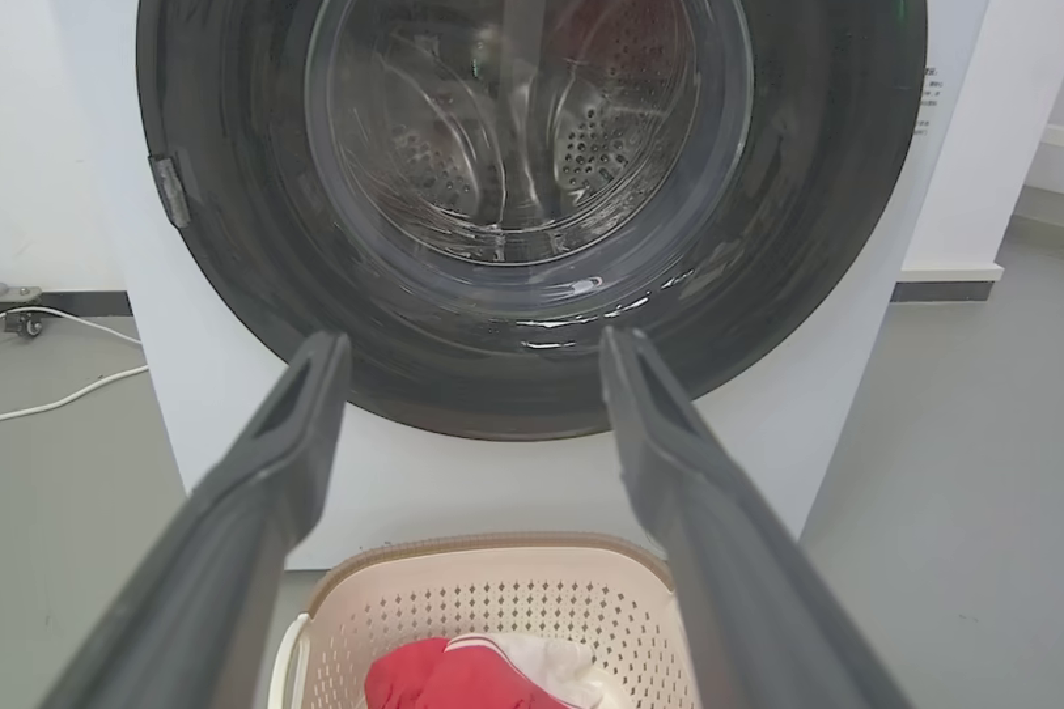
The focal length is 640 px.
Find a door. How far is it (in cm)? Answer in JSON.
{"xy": [833, 118], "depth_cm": 41.2}
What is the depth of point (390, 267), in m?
0.499
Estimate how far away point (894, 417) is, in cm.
91.8
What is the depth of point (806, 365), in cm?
54.6
